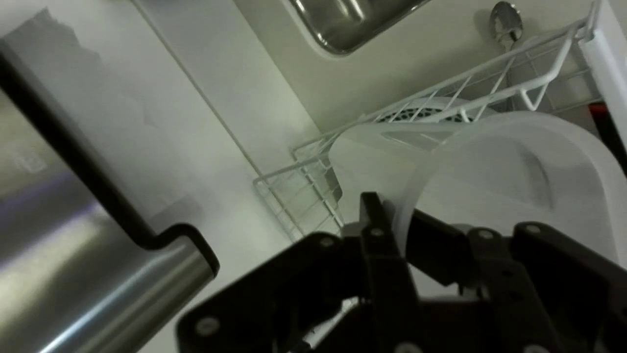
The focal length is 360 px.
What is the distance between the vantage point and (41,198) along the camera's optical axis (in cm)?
28.2

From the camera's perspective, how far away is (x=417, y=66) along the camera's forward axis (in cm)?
48.3

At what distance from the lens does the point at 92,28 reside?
0.490 meters

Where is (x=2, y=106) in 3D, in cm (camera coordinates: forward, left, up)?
(28.7, 25.0, 5.7)

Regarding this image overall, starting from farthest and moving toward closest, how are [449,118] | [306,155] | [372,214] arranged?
[306,155] > [449,118] > [372,214]

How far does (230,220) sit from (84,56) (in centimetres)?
29.2

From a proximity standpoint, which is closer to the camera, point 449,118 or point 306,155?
point 449,118

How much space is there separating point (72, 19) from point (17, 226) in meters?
0.336

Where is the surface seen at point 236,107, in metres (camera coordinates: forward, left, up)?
(0.578, 0.128, 0.113)

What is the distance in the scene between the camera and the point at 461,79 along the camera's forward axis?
0.434m

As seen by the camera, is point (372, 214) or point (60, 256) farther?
point (60, 256)

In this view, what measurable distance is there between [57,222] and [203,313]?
26.1cm

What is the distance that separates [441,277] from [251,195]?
0.474 metres

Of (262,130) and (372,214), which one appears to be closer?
(372,214)

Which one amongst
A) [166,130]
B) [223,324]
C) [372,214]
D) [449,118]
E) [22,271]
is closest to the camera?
[223,324]

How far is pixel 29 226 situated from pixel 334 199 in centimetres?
43.9

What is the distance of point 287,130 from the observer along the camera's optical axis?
619 millimetres

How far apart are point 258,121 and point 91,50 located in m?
0.247

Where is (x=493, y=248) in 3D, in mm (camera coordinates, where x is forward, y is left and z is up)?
(116, -57, -23)

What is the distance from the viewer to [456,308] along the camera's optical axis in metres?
0.092

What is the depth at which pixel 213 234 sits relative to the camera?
51.1cm

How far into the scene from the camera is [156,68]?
52.5cm

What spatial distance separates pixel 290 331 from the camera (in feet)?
0.343
